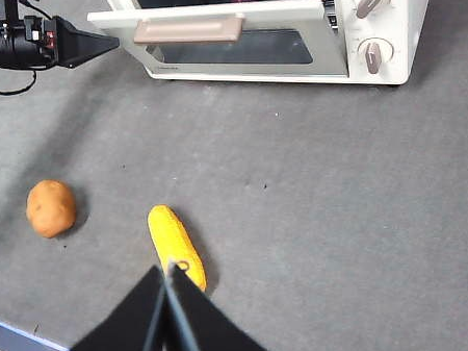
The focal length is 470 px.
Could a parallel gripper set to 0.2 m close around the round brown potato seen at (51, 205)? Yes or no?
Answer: yes
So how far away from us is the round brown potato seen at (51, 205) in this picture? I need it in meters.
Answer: around 0.616 m
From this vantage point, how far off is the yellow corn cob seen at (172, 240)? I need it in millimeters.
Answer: around 532 mm
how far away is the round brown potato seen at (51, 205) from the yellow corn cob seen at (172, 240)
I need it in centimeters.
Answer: around 18.2 cm
